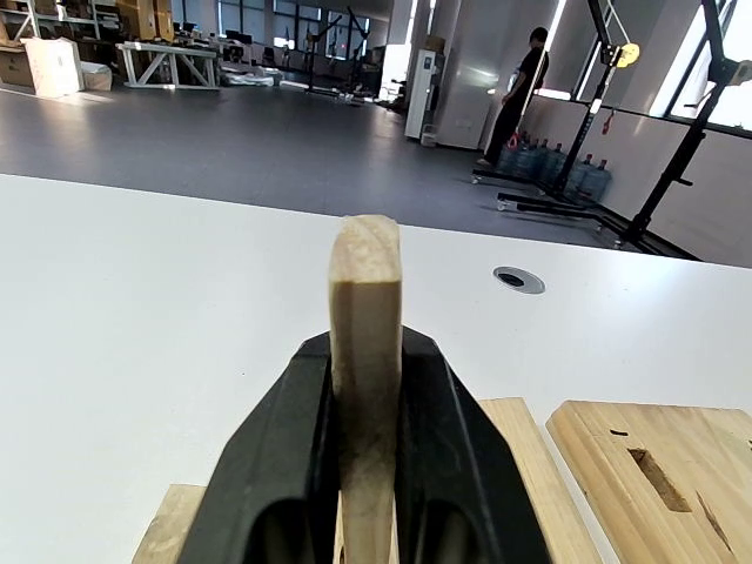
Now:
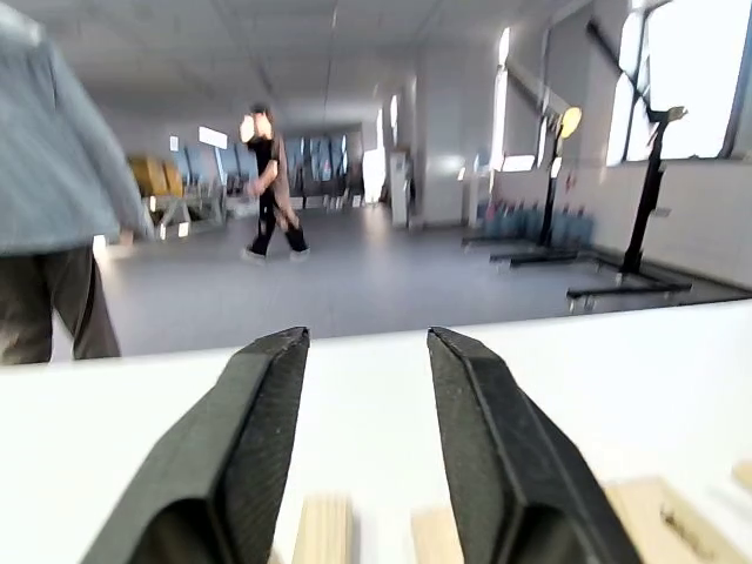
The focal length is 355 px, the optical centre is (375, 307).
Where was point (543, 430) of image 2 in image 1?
on the gripper
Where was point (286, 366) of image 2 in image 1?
on the gripper
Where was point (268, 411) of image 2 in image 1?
on the gripper
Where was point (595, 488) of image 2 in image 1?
on the gripper
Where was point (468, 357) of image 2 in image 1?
on the gripper
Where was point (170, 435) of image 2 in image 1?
on the gripper
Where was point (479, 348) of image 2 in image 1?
on the gripper
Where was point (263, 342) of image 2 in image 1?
on the gripper
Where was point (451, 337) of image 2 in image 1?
on the gripper
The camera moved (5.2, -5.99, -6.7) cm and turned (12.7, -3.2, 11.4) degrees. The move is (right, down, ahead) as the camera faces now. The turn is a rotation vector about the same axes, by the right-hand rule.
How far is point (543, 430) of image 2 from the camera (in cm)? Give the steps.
Same point in image 1: it moves with the camera, so can't triangulate
Estimated depth: about 6.0 cm
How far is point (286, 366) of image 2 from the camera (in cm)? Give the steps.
Same point in image 1: it moves with the camera, so can't triangulate
Estimated depth: about 7.9 cm
